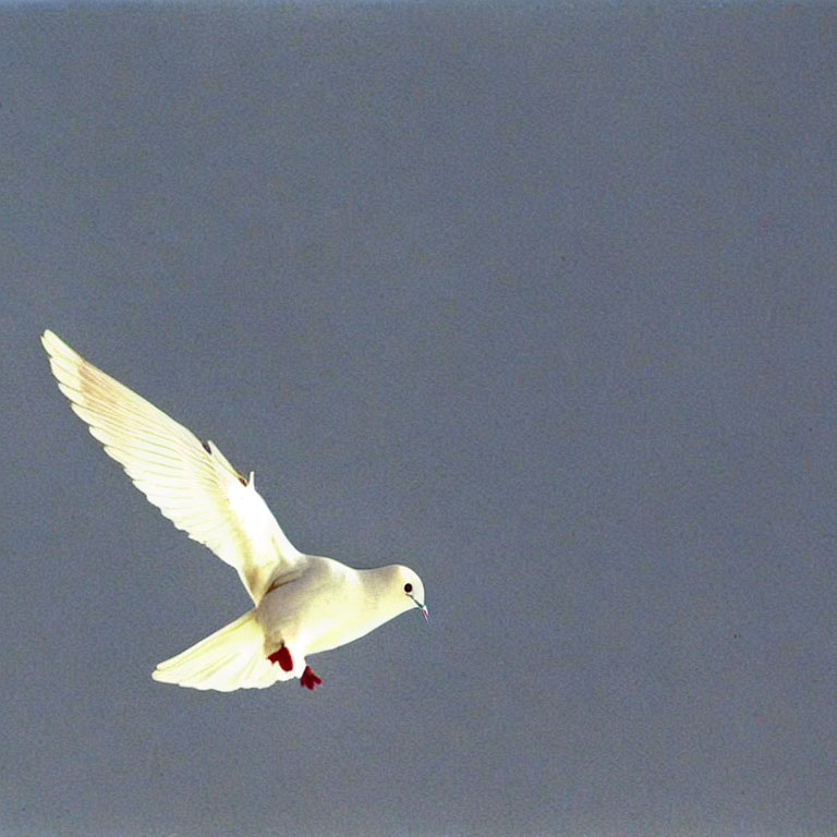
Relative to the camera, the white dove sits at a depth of 1.43 metres.
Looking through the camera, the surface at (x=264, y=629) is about 1.43 metres away.
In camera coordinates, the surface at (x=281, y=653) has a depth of 1.41 metres.
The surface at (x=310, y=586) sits 1.41 metres from the camera.
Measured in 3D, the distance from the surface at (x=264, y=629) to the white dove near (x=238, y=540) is 0.07 metres.
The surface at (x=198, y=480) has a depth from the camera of 1.41 metres.
